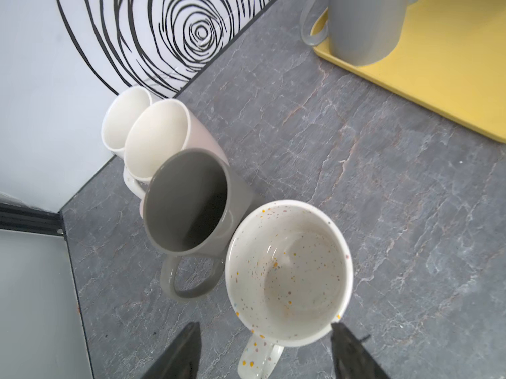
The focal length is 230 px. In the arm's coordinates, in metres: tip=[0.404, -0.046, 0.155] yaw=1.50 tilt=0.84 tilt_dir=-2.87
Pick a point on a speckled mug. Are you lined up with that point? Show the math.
Speckled mug: pixel (289, 265)
Spot straight below the gripper: (314, 304)
Gap right in the picture ≈ -0.025 m
Gap up in the picture ≈ 0.035 m
Picture right, in the arm's axes = (cos(yaw), sin(yaw)) = (cos(1.50), sin(1.50)) = (0.071, 0.997)
Picture up, in the arm's axes = (-sin(yaw), cos(yaw)) = (-0.997, 0.071)
Move = gap right * picture right + gap up * picture up = -0.025 * (0.071, 0.997) + 0.035 * (-0.997, 0.071) = (-0.037, -0.022) m
Goal = tip + move = (0.404, -0.046) + (-0.037, -0.022) = (0.367, -0.068) m
Length of the move = sqrt((-0.037)^2 + (-0.022)^2) = 0.043 m
Lined up (within 0.02 m)? 0.043 >= 0.02, so no
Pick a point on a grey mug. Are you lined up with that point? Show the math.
Grey mug: pixel (199, 200)
Spot straight below the gripper: (314, 304)
Gap right in the picture ≈ -0.102 m
Gap up in the picture ≈ 0.096 m
Picture right, in the arm's axes = (cos(yaw), sin(yaw)) = (cos(1.50), sin(1.50)) = (0.071, 0.997)
Picture up, in the arm's axes = (-sin(yaw), cos(yaw)) = (-0.997, 0.071)
Move = gap right * picture right + gap up * picture up = -0.102 * (0.071, 0.997) + 0.096 * (-0.997, 0.071) = (-0.103, -0.095) m
Goal = tip + move = (0.404, -0.046) + (-0.103, -0.095) = (0.301, -0.141) m
Length of the move = sqrt((-0.103)^2 + (-0.095)^2) = 0.140 m
Lined up (within 0.02 m)? 0.140 >= 0.02, so no
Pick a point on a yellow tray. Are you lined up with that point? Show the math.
Yellow tray: pixel (490, 62)
Spot straight below the gripper: (314, 304)
Gap right in the picture ≈ 0.189 m
Gap up in the picture ≈ 0.212 m
Picture right, in the arm's axes = (cos(yaw), sin(yaw)) = (cos(1.50), sin(1.50)) = (0.071, 0.997)
Picture up, in the arm's axes = (-sin(yaw), cos(yaw)) = (-0.997, 0.071)
Move = gap right * picture right + gap up * picture up = 0.189 * (0.071, 0.997) + 0.212 * (-0.997, 0.071) = (-0.198, 0.203) m
Goal = tip + move = (0.404, -0.046) + (-0.198, 0.203) = (0.206, 0.157) m
Length of the move = sqrt((-0.198)^2 + 0.203^2) = 0.284 m
Lined up (within 0.02 m)? 0.284 >= 0.02, so no
